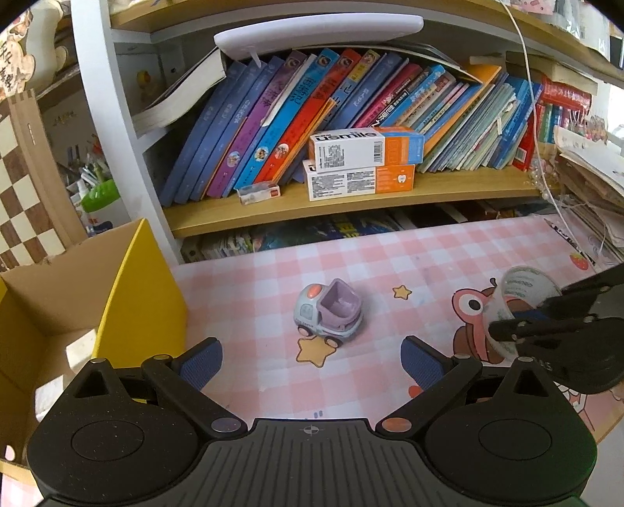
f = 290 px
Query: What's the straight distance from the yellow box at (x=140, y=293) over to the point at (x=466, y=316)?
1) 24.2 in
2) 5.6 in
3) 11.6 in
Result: 3)
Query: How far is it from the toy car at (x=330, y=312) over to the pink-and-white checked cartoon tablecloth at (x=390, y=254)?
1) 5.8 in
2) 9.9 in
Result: 1)
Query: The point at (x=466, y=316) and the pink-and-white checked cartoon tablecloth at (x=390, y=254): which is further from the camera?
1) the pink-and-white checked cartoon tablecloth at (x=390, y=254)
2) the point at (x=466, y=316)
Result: 1)
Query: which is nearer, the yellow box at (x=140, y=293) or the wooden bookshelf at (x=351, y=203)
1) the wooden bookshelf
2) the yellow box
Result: 2)
